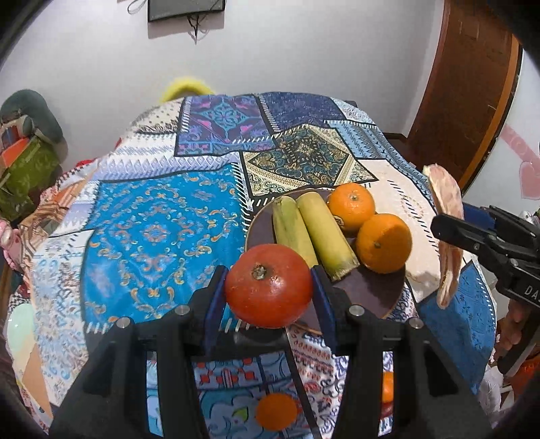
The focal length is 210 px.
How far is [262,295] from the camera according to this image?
0.093m

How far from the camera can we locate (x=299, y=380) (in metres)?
0.147

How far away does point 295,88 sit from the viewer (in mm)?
1176

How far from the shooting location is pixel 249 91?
110.2 cm

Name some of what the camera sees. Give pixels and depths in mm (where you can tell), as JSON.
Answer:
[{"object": "small orange", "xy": [275, 410]}, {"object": "table", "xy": [152, 236], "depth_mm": 222}, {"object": "tomato", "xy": [268, 285], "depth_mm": 94}, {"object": "dark round plate", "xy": [371, 287], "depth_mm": 209}]

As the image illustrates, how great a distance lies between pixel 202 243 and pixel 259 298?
0.153 m

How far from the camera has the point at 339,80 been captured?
120.2cm

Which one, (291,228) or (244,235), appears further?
(244,235)

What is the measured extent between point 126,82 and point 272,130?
103.1 centimetres

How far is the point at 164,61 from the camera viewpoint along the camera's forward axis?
769mm

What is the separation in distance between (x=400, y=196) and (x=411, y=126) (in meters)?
2.030

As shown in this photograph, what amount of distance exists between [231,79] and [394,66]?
1.358 m

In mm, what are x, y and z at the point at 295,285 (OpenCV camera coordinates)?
(12, 33, 98)

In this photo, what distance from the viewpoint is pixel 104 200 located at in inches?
9.98

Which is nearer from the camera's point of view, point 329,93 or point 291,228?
point 291,228

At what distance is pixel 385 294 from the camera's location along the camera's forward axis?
0.643 feet

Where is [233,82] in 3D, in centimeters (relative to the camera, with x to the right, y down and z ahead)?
(-22.1, -80.3, 102.7)

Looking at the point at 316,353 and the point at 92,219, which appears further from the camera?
the point at 92,219
